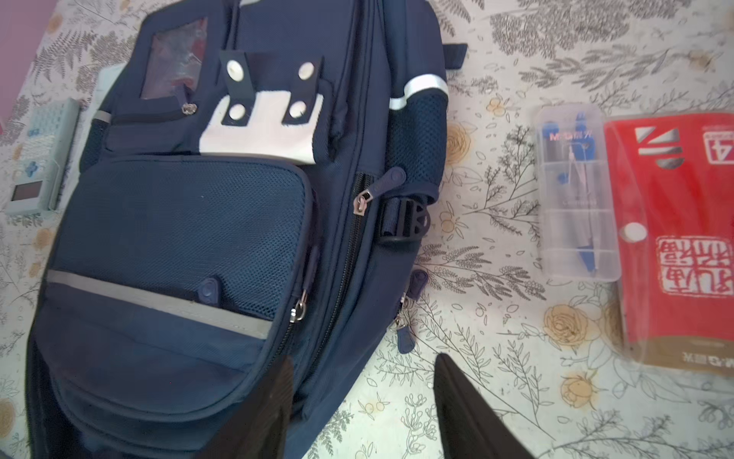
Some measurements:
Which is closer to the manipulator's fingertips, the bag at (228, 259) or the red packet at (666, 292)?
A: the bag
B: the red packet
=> A
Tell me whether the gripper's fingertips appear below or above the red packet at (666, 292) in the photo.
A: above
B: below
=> B
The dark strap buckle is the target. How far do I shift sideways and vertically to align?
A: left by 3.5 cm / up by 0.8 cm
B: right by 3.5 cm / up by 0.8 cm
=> B
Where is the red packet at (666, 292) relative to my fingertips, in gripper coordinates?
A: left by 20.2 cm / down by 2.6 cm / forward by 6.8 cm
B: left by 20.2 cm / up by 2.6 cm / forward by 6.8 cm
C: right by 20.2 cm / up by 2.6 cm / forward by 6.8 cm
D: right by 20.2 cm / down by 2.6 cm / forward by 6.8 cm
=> D
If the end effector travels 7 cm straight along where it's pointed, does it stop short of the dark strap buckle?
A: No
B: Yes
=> B
